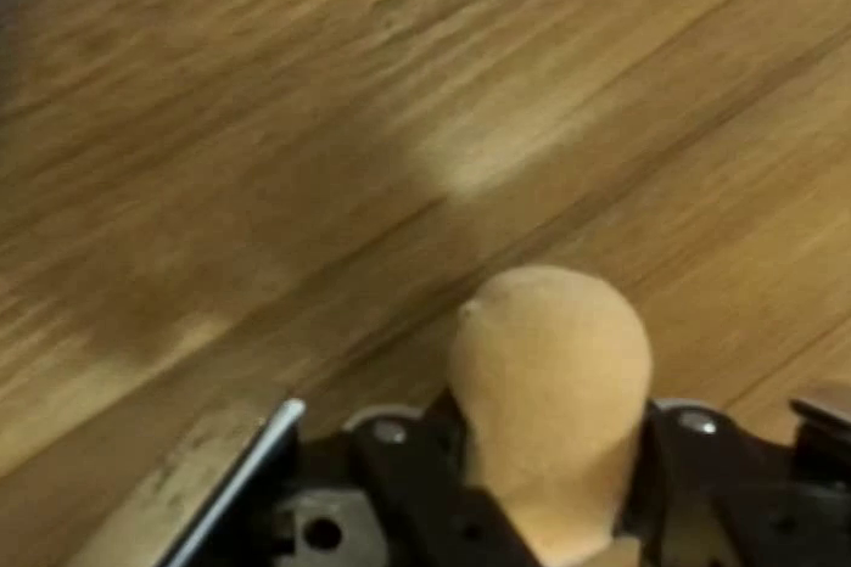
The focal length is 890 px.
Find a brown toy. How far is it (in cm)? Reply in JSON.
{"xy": [554, 359], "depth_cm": 13.2}
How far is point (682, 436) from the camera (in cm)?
12.6
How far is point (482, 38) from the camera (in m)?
0.151
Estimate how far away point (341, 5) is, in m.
0.138
